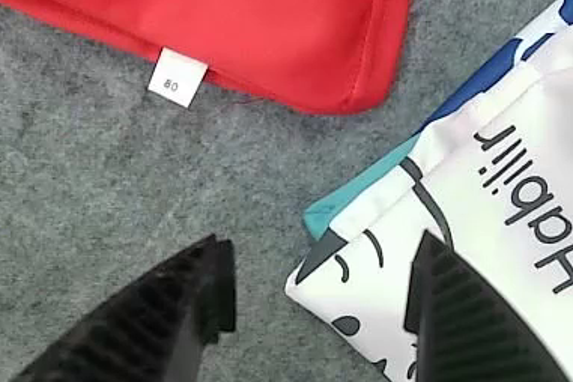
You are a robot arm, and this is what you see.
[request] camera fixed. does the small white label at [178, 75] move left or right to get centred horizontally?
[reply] Right.
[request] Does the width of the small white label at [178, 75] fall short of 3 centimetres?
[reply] Yes.
